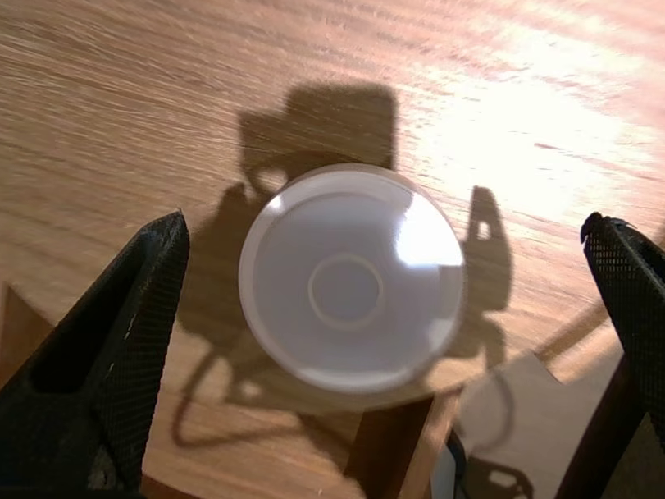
Range to the point at (589, 160)? No need to be exact.
It's 22 cm away.
Compute the depth of the point at (79, 194) in camera coordinates. No need to be exact.
The camera is 25 cm from the point at (79, 194).
How much extra depth does the point at (550, 471) have over the point at (354, 52)? No need to be exact.
The gap is 63 cm.
Quick one: depth of the point at (292, 26)? No need to be exact.
Around 22 cm.
dist the point at (292, 26) to the point at (79, 194)? No need to be exact.
Straight line: 13 cm.
How much distance separates the camera from the point at (530, 276)? No need to be exact.
Around 23 cm.
